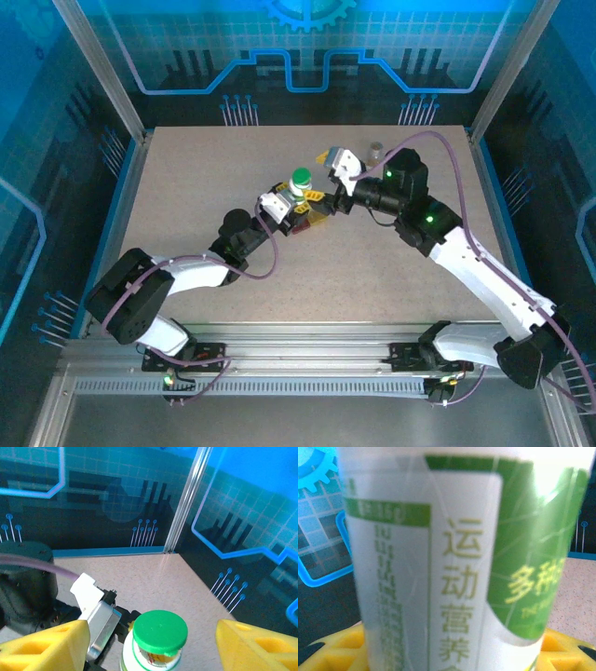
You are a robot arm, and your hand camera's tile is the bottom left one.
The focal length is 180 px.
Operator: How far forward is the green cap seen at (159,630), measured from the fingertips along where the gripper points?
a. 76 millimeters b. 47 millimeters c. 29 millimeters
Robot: c
